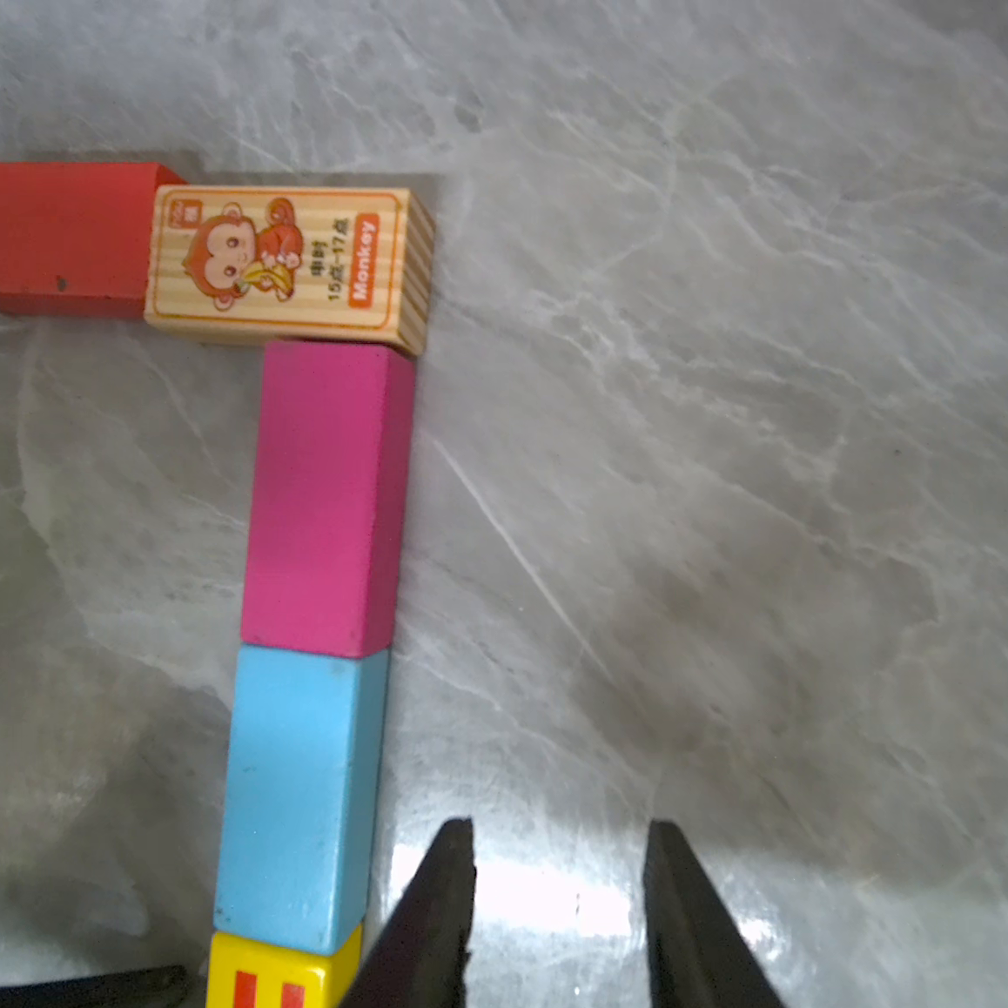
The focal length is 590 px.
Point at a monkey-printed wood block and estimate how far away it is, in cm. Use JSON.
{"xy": [272, 263], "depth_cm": 12.6}
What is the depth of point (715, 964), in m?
0.066
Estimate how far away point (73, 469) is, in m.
0.149
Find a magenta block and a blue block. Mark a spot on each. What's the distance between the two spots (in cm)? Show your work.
Magenta block: at (324, 549), depth: about 12.2 cm
Blue block: at (306, 730), depth: about 12.3 cm
Difference in the image plane: about 3.6 cm
Depth difference = 12.3 - 12.2 = 0.1 cm
Distance = sqrt(difference in the image plane^2 + depth difference^2) = sqrt(3.6^2 + 0.1^2) = 3.6 cm
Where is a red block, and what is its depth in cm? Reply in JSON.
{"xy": [39, 230], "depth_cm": 13.6}
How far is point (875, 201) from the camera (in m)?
0.121
